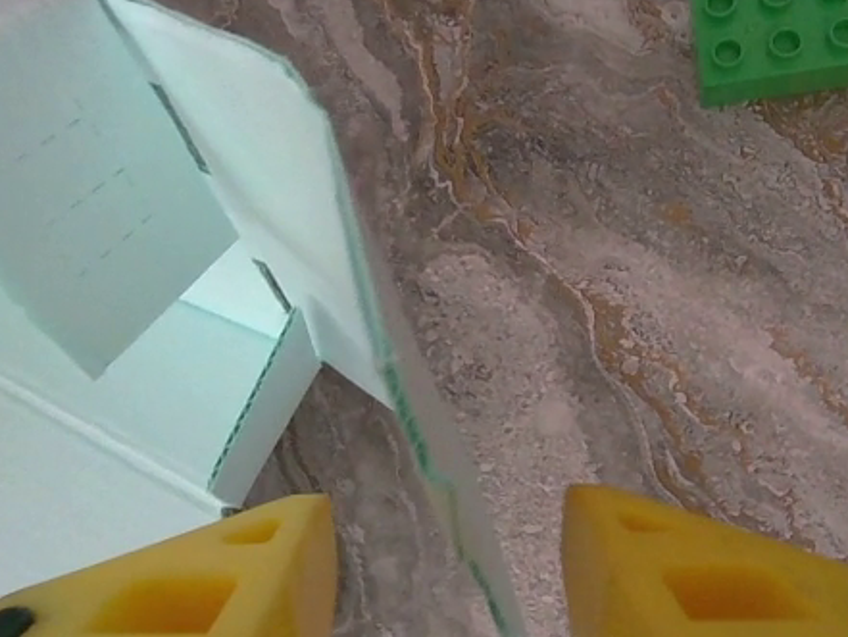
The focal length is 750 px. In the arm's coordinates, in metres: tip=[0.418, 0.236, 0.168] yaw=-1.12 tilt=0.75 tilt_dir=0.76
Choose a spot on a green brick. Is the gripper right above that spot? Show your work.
Green brick: pixel (781, 33)
Going straight down, the gripper lands at: (581, 474)
Error right in the image: about 0.070 m
Error up in the image: about 0.123 m
Image right, in the arm's axes = (cos(yaw), sin(yaw)) = (cos(-1.12), sin(-1.12)) = (0.436, -0.900)
Image up, in the arm's axes = (-sin(yaw), cos(yaw)) = (0.900, 0.436)
Move = error right * image right + error up * image up = 0.070 * (0.436, -0.900) + 0.123 * (0.900, 0.436) = (0.141, -0.009) m
Target = tip + move = (0.418, 0.236) + (0.141, -0.009) = (0.559, 0.227) m
Distance to move = sqrt(0.141^2 + (-0.009)^2) = 0.141 m
Lined up (within 0.02 m)? 0.141 >= 0.02, so no
